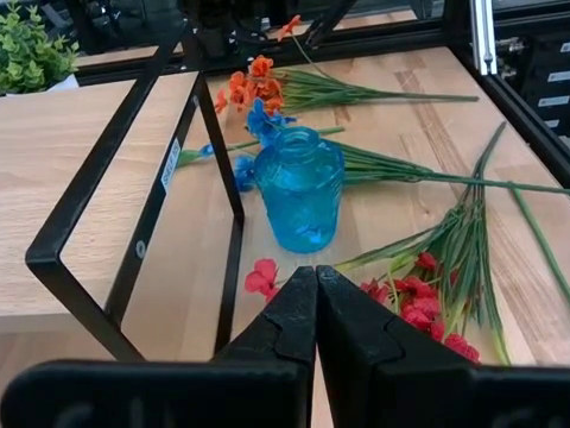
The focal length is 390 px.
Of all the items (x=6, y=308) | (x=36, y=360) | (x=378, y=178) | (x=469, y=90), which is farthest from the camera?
(x=469, y=90)

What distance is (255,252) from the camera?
13.49 inches

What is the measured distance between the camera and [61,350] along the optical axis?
290mm

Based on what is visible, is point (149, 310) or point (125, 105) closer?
point (125, 105)

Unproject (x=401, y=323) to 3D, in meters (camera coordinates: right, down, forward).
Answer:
(0.021, 0.020, 0.071)

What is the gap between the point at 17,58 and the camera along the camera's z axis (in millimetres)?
453

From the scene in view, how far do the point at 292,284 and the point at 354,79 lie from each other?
20.81 inches

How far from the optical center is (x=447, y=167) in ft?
1.311

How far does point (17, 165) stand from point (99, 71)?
1.765 ft

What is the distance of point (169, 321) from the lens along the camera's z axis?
0.299m

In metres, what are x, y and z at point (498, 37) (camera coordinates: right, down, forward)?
(0.332, -0.275, 0.613)

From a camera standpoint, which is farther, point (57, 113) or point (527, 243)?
point (527, 243)

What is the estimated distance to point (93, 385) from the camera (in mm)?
35

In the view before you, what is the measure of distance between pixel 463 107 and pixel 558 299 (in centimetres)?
27.6

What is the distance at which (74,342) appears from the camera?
0.964 ft

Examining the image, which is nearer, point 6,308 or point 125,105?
point 6,308

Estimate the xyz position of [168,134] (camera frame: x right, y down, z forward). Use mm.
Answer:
(-67, -45, 216)

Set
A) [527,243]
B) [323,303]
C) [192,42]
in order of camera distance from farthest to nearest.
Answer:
[192,42]
[527,243]
[323,303]

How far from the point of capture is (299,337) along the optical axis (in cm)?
6.6

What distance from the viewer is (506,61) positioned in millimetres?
639

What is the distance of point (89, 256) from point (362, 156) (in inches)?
11.30

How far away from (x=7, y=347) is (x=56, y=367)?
0.344m

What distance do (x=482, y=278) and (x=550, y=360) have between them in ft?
0.208
